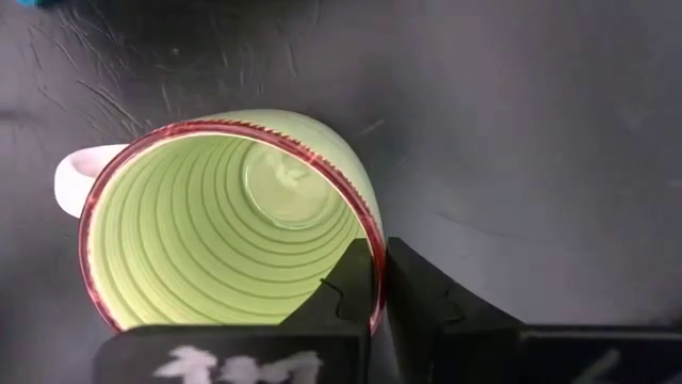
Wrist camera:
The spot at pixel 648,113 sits 18.3 centimeters from the camera.
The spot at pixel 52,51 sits 20.1 centimeters from the camera.
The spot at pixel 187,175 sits 13.2 centimeters from the camera.
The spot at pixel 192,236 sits 13.5 centimeters from the camera.
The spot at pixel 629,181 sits 19.3 centimeters from the camera.
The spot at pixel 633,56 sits 17.6 centimeters from the camera.
